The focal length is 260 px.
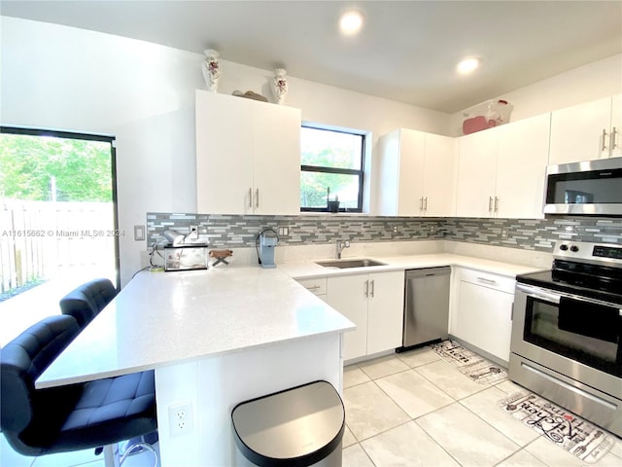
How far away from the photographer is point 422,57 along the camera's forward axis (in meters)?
2.14

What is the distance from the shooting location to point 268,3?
1604 mm

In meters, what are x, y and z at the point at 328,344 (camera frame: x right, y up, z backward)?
(0.09, -0.53, -1.23)

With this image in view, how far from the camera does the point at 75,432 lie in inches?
40.0

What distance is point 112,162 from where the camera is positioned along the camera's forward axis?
81.0 inches

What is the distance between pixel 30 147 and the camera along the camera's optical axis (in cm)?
185

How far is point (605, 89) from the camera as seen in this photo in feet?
7.03

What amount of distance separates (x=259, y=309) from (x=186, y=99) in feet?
6.23

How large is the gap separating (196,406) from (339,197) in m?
2.30

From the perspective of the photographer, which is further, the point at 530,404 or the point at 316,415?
the point at 530,404

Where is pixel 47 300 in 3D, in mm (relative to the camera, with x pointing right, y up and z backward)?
(-1941, -490, -1909)

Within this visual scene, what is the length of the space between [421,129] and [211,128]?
2.50 meters

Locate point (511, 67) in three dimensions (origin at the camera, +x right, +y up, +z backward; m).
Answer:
(1.77, 1.46, -2.29)

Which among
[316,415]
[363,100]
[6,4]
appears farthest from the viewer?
[363,100]

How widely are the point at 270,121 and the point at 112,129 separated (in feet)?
3.97

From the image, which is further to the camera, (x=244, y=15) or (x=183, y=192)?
(x=183, y=192)

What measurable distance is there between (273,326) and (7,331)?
1961mm

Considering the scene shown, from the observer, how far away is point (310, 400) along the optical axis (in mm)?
1093

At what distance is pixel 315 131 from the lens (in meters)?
2.75

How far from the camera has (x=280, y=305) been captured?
1.42 metres

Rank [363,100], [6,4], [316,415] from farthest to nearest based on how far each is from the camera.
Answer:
[363,100]
[6,4]
[316,415]

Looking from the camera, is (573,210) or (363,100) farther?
(363,100)

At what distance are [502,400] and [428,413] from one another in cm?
64
